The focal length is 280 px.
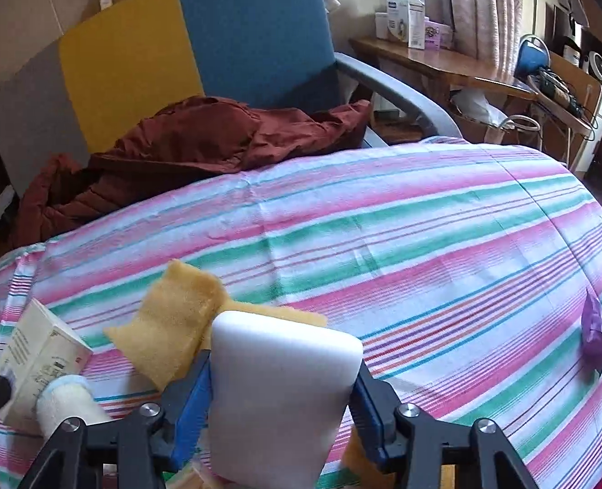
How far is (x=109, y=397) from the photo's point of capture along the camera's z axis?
145 millimetres

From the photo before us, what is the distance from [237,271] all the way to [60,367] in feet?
0.53

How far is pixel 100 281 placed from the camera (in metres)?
0.21

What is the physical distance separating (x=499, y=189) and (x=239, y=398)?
1.118ft

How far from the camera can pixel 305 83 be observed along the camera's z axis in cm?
69.0

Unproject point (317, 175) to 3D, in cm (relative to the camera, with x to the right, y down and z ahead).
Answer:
(1.7, -7.1, 28.3)

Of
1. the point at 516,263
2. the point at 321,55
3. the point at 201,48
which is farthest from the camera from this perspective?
the point at 321,55

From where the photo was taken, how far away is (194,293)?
14.8 cm

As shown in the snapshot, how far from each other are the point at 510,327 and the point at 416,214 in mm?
130

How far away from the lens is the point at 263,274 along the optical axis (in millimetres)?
209

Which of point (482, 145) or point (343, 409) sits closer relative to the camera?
point (343, 409)

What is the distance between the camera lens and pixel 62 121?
0.53m

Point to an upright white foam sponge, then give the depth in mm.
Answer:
[280,400], 93 mm

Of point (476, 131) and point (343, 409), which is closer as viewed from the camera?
point (343, 409)

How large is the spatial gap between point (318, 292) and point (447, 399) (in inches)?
4.66

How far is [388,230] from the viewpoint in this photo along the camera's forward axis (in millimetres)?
231

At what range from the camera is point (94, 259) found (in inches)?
9.16

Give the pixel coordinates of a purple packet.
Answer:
(594,332)

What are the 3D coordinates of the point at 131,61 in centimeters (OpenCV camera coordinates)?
(-42.3, -50.7, 52.2)
